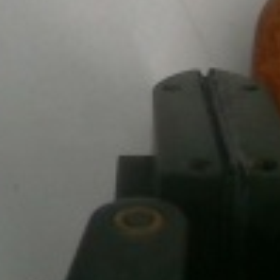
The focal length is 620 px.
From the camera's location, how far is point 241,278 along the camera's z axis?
0.260 feet

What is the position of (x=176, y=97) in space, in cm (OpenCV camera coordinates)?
(0.6, -0.7, 9.6)

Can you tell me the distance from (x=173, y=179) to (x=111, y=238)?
13 mm

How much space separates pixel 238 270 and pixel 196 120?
2.3cm

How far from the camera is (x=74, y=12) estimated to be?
155 millimetres

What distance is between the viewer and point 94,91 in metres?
0.152

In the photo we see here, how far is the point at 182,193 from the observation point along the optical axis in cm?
7.8

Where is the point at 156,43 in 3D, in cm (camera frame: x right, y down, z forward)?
(0.4, -2.4, 15.0)

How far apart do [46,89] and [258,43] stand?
2.40 inches

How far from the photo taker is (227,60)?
14.7 centimetres

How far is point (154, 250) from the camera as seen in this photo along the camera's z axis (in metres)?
0.068

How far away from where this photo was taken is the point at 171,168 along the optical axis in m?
0.078

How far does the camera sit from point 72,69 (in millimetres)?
153

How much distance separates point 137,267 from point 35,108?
0.311 ft

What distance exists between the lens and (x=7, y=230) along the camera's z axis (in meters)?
0.152

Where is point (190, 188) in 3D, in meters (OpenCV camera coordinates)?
(0.006, 0.006, 0.078)
